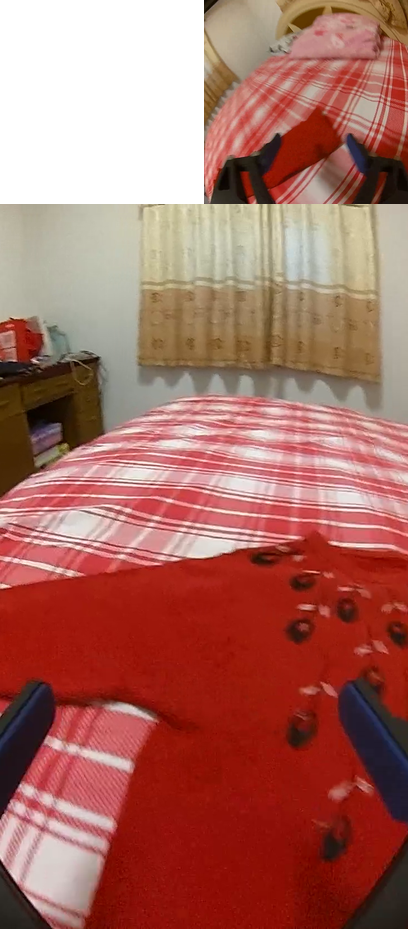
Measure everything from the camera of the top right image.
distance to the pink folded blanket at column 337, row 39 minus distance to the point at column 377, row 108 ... 7.6 in.
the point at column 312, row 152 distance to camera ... 6.1 in.
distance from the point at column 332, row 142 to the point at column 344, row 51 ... 13.0 in.
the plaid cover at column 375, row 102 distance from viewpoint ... 5.8 in.
